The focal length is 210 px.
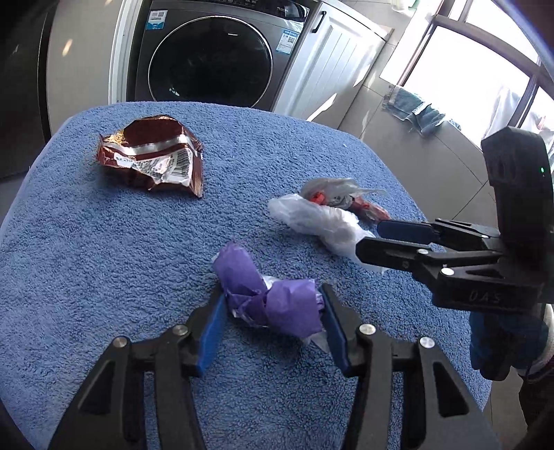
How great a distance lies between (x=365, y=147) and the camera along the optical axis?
39.8 cm

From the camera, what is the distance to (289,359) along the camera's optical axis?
0.112m

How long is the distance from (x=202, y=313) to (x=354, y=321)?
0.226ft

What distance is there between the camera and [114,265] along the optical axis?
0.355 feet

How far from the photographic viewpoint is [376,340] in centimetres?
6.8

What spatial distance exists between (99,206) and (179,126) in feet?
0.347

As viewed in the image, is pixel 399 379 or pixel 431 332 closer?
pixel 399 379

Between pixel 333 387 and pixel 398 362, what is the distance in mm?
66

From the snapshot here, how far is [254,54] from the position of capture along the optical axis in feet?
1.897

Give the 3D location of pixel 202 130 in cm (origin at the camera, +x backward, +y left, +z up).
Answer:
(-23.3, 9.0, 12.8)

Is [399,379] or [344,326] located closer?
[344,326]

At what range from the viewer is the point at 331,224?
0.530 ft

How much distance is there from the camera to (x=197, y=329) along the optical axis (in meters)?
0.078

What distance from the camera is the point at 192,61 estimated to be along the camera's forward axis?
0.532m

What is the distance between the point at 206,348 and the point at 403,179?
0.902 metres

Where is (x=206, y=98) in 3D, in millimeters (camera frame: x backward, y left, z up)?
(-678, 264, 525)

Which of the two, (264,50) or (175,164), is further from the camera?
(264,50)
